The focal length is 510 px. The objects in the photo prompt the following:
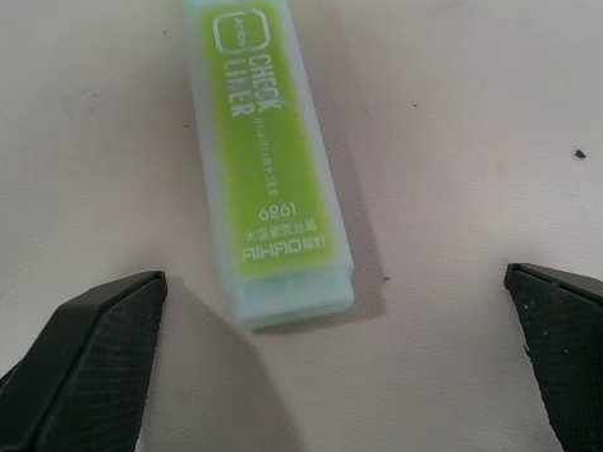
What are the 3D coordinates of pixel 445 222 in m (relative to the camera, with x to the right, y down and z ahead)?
(0.030, -0.001, 0.107)

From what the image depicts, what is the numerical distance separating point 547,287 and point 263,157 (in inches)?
2.11

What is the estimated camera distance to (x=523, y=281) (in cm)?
9.1

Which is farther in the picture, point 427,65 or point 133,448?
point 427,65

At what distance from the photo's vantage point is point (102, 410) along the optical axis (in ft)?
0.225

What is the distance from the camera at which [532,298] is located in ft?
0.288

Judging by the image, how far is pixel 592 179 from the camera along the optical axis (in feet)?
0.365

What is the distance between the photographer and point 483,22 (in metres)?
0.125

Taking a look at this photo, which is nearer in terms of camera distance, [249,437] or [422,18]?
[249,437]

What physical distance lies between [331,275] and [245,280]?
0.014 m

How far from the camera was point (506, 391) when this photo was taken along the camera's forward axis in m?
0.095

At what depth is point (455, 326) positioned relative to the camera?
9.9cm

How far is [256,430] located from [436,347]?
0.038 meters

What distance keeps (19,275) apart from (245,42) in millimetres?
66

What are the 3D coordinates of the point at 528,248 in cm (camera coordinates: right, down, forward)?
(4.7, 0.5, 10.5)

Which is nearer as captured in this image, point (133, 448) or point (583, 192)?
point (133, 448)

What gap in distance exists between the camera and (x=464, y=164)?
112mm

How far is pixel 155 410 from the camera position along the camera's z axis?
0.309 feet

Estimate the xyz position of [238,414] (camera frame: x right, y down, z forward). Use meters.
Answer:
(-0.012, 0.036, 0.094)

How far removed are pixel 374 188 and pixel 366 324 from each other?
30 millimetres

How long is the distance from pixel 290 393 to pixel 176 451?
23 millimetres
